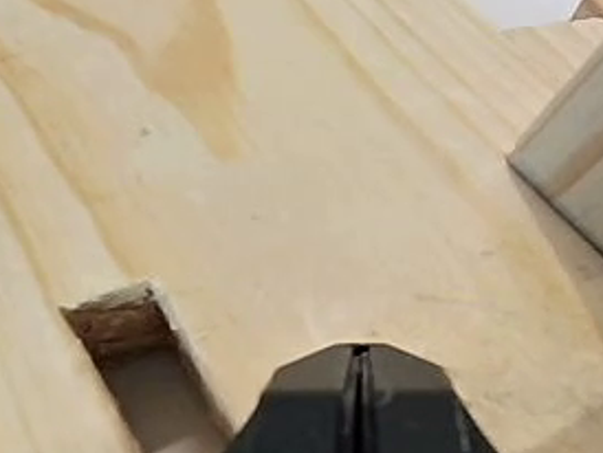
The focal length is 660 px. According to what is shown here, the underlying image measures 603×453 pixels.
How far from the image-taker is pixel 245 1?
0.17 metres

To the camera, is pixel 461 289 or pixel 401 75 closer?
pixel 461 289

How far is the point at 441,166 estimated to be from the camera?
138 millimetres

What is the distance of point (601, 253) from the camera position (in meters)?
0.13

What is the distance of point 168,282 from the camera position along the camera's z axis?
0.11m

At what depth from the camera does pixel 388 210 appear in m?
0.13

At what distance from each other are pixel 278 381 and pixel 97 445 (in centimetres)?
3.0

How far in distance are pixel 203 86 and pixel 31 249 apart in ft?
0.17

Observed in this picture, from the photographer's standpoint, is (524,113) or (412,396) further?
(524,113)

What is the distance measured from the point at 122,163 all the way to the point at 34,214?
0.02 metres

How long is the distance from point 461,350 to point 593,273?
0.109 feet

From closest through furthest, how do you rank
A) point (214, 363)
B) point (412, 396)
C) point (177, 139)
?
point (412, 396) < point (214, 363) < point (177, 139)

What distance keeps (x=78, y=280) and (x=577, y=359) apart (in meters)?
0.09

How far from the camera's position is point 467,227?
0.417ft

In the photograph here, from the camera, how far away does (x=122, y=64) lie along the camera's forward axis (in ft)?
0.48

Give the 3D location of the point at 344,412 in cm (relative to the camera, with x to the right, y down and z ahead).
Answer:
(0.5, 2.1, 7.3)

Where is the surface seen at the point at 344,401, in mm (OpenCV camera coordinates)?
(5, 20, 76)

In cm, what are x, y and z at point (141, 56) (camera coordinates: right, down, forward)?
(-3.3, -3.5, 15.0)

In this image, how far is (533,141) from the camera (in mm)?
138

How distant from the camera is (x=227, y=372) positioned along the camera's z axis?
10.1 centimetres

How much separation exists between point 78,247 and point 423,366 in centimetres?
6.3

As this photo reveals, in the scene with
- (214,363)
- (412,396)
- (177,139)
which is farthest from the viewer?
(177,139)

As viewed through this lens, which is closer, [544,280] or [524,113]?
[544,280]
